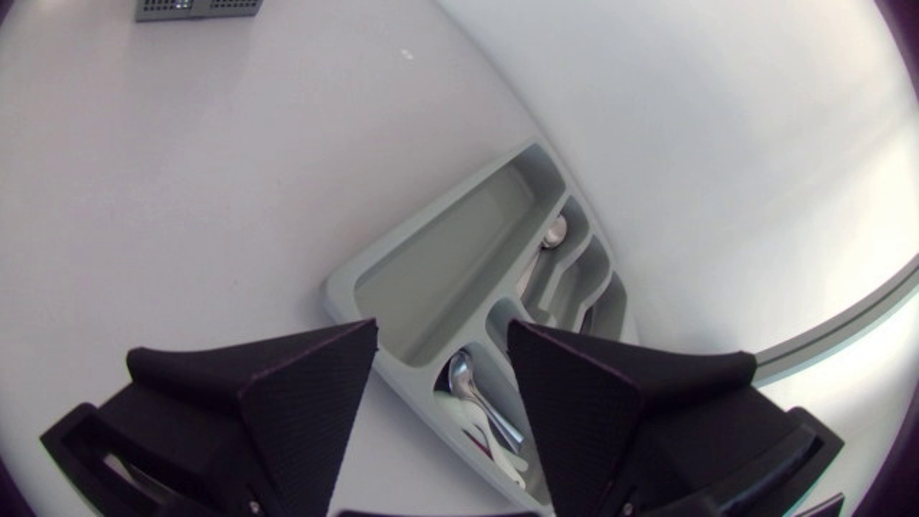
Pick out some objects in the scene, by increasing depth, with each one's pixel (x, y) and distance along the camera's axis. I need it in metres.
white plastic utensil: [450, 404]; 0.220 m
metal spoon: [461, 384]; 0.227 m
white plastic utensil: [476, 414]; 0.235 m
gray cutlery tray: [517, 239]; 0.340 m
metal spoon: [556, 233]; 0.418 m

